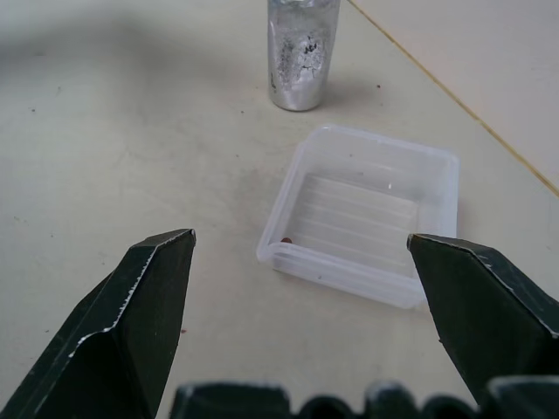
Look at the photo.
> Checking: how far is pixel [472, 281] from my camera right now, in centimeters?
Somewhere near 7.3 centimeters.
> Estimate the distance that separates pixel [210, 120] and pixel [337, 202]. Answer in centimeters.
The distance is about 12.9 centimeters.
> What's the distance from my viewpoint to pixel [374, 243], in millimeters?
It's about 230 millimeters away.
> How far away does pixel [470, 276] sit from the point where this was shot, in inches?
Its depth is about 2.9 inches.
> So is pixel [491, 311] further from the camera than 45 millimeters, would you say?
yes
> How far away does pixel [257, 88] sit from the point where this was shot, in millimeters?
The depth is 318 millimeters.
